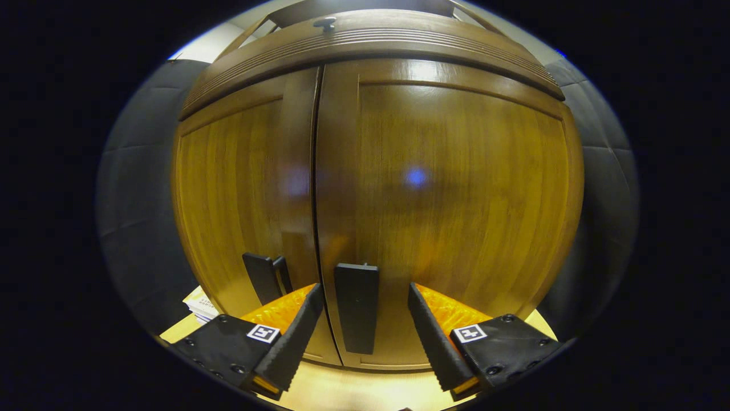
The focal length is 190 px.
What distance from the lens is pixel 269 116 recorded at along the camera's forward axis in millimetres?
117

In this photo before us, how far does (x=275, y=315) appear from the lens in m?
0.083

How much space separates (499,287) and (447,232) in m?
0.101

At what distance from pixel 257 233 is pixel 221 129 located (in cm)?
12.8

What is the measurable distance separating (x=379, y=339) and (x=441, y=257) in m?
0.143

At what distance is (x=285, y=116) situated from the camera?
0.115 m

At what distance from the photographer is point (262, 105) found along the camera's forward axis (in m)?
0.115

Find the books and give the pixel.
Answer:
[200,305]

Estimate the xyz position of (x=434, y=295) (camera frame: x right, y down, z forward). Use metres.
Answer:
(0.049, 0.070, 0.112)

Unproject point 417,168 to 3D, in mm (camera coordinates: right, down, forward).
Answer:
(34, -31, 114)

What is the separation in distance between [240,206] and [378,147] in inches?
5.35

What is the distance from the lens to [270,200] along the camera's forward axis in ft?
0.443

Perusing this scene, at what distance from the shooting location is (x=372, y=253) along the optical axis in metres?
0.134

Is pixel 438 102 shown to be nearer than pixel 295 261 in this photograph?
Yes

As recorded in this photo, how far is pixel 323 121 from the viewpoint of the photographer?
0.113 metres

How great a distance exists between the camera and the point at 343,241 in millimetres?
135
